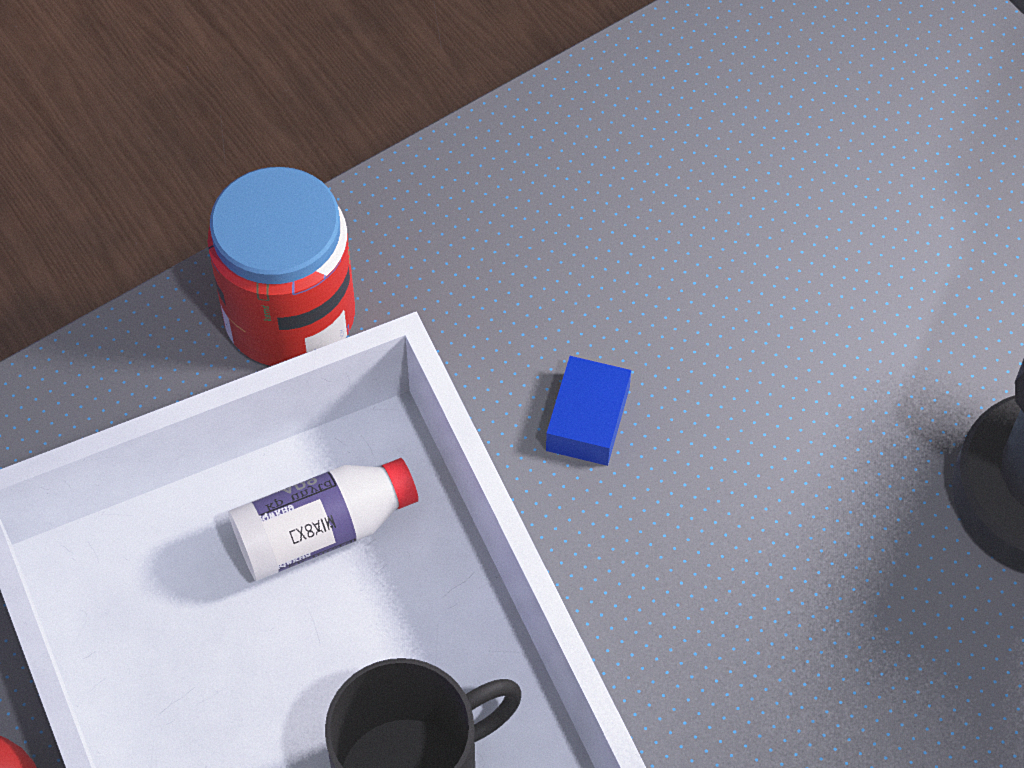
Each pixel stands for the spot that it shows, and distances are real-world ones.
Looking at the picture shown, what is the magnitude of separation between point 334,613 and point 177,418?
0.511 feet

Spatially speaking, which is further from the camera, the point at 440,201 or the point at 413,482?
the point at 440,201

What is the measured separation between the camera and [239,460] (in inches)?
56.21

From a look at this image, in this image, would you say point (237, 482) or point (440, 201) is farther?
point (440, 201)

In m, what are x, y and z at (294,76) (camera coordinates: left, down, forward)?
(0.267, -0.378, 2.708)

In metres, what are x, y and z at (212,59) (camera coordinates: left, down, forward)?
(0.370, -0.401, 2.720)

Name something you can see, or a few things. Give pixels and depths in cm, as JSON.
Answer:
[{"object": "block", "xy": [588, 410], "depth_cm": 142.2}, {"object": "bottle", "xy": [319, 515], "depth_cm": 135.9}]

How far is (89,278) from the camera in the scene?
2.562m

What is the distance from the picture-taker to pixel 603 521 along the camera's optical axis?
4.628 feet

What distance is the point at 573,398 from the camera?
1.427m

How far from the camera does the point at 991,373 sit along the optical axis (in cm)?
146.6

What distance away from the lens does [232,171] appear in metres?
2.638

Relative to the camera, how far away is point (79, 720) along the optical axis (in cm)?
134.0

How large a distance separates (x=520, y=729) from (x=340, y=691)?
0.459 ft

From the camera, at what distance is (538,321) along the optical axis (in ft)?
4.869

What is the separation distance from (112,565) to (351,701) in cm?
20.9

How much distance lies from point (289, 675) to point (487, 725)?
0.434ft

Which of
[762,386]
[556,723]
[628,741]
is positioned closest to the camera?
[628,741]
